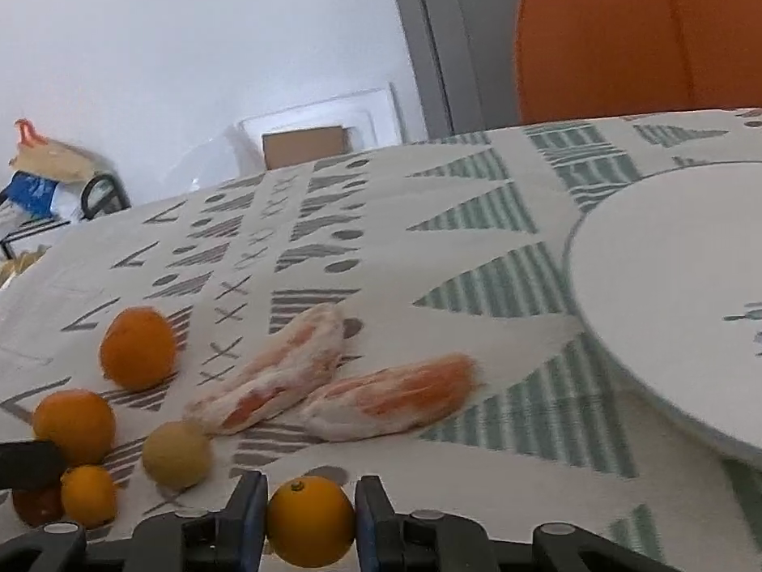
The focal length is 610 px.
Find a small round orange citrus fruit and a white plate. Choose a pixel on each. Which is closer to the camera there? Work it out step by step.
Small round orange citrus fruit: at (308, 514), depth ≈ 11.9 cm
White plate: at (696, 273), depth ≈ 23.3 cm
Compare the depths: 11.9 < 23.3
Closer to the camera: small round orange citrus fruit
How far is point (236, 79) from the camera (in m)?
1.659
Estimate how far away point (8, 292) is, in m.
0.502
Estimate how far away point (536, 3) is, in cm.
58.8
